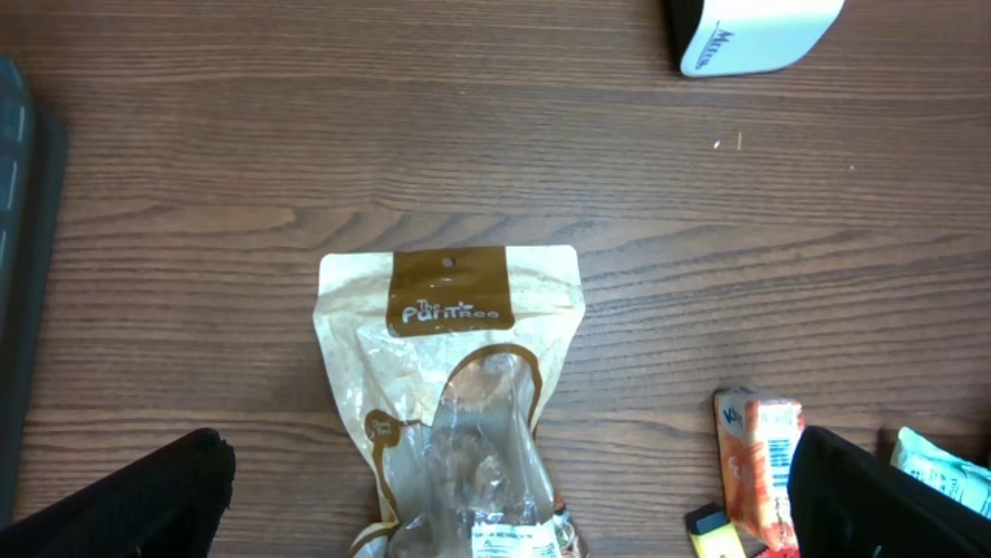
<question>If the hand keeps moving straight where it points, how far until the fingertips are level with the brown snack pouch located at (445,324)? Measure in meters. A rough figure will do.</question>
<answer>~0.16 meters</answer>
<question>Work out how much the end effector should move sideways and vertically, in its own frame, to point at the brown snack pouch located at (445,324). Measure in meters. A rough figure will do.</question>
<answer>Left: 0.03 meters / down: 0.07 meters</answer>
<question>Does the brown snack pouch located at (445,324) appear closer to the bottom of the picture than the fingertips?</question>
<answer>No</answer>
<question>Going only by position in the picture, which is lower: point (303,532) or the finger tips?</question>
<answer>Point (303,532)</answer>
